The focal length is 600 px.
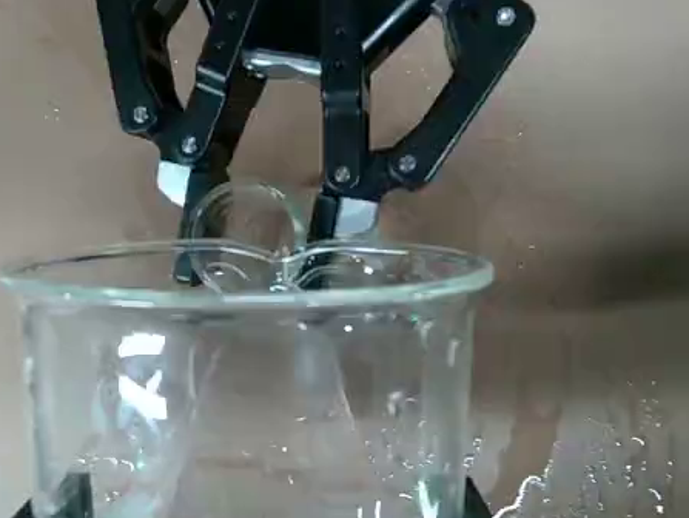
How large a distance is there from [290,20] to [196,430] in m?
0.143

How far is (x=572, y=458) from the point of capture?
1.076 ft

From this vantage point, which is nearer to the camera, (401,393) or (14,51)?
(401,393)

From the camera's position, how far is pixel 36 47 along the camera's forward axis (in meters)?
0.350

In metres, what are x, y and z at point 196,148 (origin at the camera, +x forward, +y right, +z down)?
(0.183, -0.046, -0.034)

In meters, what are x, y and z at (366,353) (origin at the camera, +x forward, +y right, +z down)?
(0.256, 0.009, 0.041)

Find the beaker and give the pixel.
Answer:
[250, 435]

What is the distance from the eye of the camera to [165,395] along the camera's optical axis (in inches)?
8.14

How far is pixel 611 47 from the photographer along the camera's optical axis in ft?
1.112

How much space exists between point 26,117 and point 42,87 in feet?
0.068

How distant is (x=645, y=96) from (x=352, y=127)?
0.232m

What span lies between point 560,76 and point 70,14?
0.933ft

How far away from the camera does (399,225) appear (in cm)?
33.8

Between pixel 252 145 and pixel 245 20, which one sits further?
pixel 252 145

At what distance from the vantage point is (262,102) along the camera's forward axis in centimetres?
34.4

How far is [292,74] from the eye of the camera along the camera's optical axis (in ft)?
0.612

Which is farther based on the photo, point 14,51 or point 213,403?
point 14,51

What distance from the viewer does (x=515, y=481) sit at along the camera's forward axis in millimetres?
328
